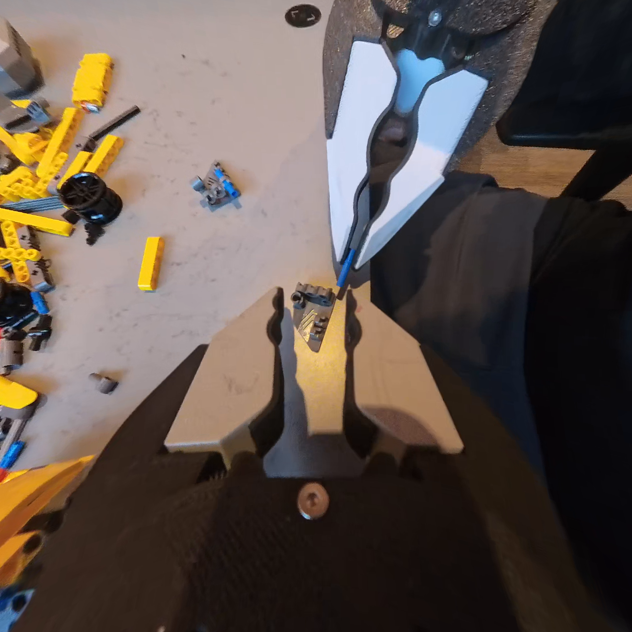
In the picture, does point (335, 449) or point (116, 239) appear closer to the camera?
point (335, 449)

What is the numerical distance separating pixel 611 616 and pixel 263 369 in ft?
1.047

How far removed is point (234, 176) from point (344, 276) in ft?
0.417

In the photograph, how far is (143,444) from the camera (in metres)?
0.063

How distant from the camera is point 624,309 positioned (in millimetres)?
167

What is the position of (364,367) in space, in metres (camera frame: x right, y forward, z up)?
(0.016, 0.085, -0.016)

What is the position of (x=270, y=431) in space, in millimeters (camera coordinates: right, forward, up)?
(-12, 73, -31)

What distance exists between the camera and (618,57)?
0.196m

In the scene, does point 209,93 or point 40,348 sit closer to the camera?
point 40,348

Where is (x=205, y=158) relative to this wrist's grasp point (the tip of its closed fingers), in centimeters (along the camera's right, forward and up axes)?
(-8.9, 6.1, 11.2)

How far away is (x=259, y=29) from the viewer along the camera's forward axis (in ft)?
0.840

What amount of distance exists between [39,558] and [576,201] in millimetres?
489

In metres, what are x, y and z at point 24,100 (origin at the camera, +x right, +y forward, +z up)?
(-0.252, 0.229, 0.186)

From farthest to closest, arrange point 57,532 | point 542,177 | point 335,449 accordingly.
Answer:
1. point 542,177
2. point 335,449
3. point 57,532

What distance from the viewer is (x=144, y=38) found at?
0.845 ft

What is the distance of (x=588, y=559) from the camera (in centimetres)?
19.7

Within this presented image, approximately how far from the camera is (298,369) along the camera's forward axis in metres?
0.164

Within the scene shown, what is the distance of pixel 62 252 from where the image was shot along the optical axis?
0.192 meters

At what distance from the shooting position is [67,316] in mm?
178

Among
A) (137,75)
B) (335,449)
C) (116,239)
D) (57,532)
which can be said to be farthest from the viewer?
(137,75)

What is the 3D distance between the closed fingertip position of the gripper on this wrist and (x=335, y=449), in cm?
9.2

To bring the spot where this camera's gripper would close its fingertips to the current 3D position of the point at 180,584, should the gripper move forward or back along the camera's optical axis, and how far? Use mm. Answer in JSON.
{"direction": "back", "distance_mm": 112}

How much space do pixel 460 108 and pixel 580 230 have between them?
23.2 cm

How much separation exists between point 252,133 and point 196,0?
19.2cm

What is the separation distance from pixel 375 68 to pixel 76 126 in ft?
0.841

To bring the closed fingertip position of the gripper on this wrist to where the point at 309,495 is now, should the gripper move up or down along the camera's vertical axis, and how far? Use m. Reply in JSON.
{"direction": "down", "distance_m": 0.050}
